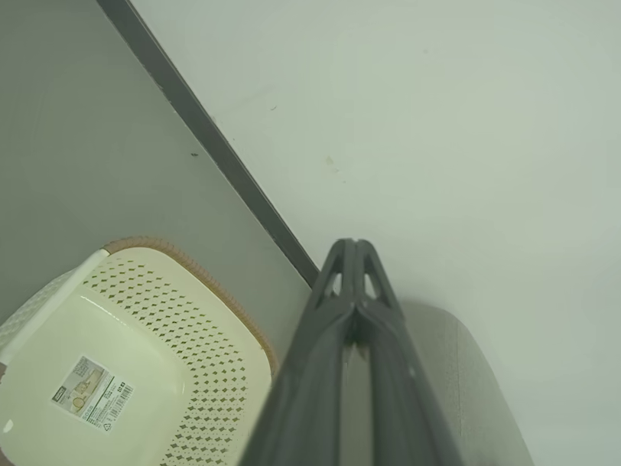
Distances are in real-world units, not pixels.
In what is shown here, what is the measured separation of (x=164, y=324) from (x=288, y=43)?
433mm

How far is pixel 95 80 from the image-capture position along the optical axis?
55.4cm

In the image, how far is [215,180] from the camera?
2.328 feet

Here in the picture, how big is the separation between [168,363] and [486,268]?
574 mm

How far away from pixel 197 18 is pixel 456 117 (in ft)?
1.356

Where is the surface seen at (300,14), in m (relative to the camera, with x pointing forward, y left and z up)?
(0.515, 0.013, 0.304)

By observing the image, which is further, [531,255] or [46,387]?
[531,255]

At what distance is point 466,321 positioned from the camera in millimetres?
781

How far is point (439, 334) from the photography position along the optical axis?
0.684 m

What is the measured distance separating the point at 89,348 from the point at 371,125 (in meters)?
0.493

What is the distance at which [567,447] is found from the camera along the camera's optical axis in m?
0.972

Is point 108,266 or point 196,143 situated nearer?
point 108,266

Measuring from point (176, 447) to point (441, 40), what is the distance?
2.140 ft

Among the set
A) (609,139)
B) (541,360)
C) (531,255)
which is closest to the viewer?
(609,139)

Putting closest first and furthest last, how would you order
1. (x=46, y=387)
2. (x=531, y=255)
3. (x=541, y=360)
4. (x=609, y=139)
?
(x=46, y=387) < (x=609, y=139) < (x=531, y=255) < (x=541, y=360)

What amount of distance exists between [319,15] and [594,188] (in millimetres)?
492

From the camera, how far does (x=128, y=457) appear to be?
1.528ft

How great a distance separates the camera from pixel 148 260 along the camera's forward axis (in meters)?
0.422

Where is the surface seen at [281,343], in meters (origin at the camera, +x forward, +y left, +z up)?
(0.728, 0.054, -0.220)

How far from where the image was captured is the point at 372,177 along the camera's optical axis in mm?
636

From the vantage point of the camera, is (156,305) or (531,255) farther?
(531,255)

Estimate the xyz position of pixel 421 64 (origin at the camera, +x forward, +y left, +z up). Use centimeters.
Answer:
(50.7, -15.7, 23.8)

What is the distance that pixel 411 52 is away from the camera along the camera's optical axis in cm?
50.2
